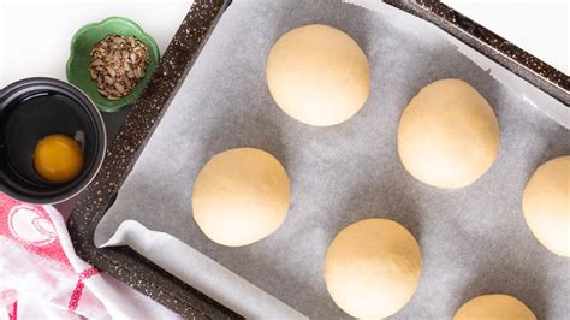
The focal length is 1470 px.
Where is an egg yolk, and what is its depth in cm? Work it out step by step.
Position in the image: (58, 158)
Endpoints: (34, 150), (82, 166)
Span in pixels = √((82 - 34)² + (166 - 150)²) = 51 px
Actual span ≈ 4.0 cm
Depth = focal length × actual span / span in pixels = 1470 × 4.0 / 51 = 115.3 cm
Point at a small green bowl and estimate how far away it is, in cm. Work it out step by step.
Position in the image: (84, 59)
Endpoints: (89, 96), (128, 19)
Span in pixels = √((128 - 89)² + (96 - 19)²) = 86 px
Actual span ≈ 7.0 cm
Depth = focal length × actual span / span in pixels = 1470 × 7.0 / 86 = 119.7 cm
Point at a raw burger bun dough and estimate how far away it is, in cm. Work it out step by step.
Position in the image: (447, 135)
Endpoints: (440, 187), (456, 80)
Span in pixels = √((456 - 440)² + (187 - 80)²) = 108 px
Actual span ≈ 8.4 cm
Depth = focal length × actual span / span in pixels = 1470 × 8.4 / 108 = 114.3 cm
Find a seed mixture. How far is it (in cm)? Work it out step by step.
Position in the image: (118, 65)
Endpoints: (105, 96), (131, 36)
Span in pixels = √((131 - 105)² + (96 - 36)²) = 65 px
Actual span ≈ 5.3 cm
Depth = focal length × actual span / span in pixels = 1470 × 5.3 / 65 = 119.9 cm
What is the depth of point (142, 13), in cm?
121.6
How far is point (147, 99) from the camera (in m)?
1.144
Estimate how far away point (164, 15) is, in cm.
121.4
